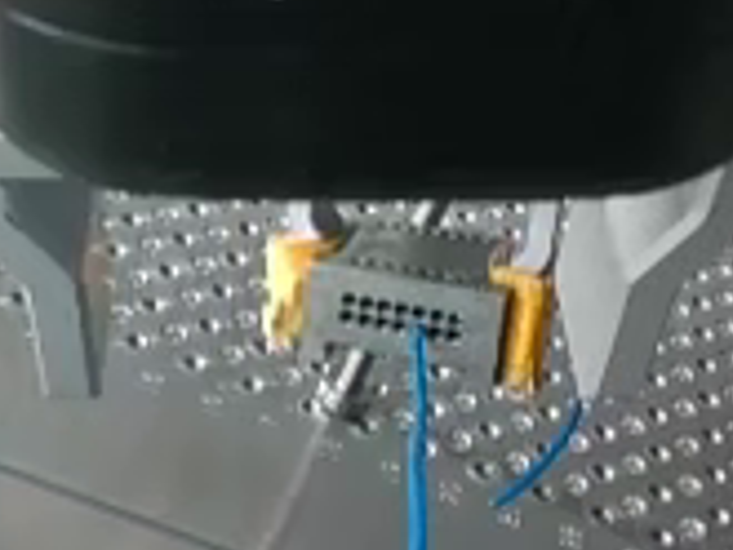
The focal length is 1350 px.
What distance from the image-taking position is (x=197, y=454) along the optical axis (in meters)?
0.40

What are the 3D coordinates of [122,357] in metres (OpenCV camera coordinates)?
(-0.078, 0.026, 0.423)

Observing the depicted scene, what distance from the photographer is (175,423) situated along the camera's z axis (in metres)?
0.41

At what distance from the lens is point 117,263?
456mm

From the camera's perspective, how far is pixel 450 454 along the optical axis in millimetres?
442

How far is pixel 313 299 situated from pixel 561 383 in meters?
0.18

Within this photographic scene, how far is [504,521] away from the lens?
42.7 cm

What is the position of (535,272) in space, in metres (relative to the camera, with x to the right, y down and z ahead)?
(0.040, 0.000, 0.324)

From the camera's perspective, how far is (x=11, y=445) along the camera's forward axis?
38.1 cm

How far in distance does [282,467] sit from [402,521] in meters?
0.04

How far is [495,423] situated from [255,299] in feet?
0.30

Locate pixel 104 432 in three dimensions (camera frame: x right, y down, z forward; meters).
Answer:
(-0.078, 0.047, 0.397)

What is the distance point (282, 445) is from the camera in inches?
16.50

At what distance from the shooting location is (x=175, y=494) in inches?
15.28

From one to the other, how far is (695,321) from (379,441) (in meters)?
0.17

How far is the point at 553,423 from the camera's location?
0.47m
